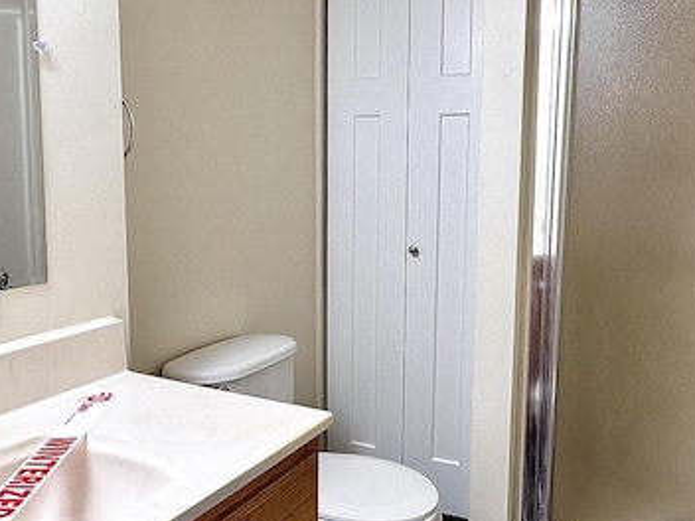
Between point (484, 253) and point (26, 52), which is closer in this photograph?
point (26, 52)

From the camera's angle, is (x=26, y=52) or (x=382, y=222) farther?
(x=382, y=222)

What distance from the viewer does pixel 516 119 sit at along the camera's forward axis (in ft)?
6.42

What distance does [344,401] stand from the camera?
8.75 feet

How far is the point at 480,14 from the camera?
226cm

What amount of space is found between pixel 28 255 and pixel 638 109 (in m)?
1.59

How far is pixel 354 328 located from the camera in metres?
2.61

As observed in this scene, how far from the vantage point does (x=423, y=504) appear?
5.80ft

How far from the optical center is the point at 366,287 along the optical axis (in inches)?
101

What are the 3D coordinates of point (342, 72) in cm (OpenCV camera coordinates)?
(-2, -66, 250)

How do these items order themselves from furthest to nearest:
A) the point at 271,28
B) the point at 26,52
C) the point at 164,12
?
the point at 271,28 > the point at 164,12 > the point at 26,52

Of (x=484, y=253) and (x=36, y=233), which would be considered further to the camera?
(x=484, y=253)

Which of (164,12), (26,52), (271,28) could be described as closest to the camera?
(26,52)

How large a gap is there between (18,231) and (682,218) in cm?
166

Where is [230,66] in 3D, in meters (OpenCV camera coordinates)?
(-0.35, -0.57, 2.10)

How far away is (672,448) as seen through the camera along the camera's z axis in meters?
2.06

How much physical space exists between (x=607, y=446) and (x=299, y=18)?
168 centimetres

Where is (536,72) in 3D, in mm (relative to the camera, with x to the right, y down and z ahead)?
(529, -530, 2000)

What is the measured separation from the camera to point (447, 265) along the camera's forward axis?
7.93 feet

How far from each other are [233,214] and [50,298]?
910 millimetres

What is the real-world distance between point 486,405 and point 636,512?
1.75ft

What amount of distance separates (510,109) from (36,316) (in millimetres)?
1321

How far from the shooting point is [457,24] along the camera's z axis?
90.2 inches
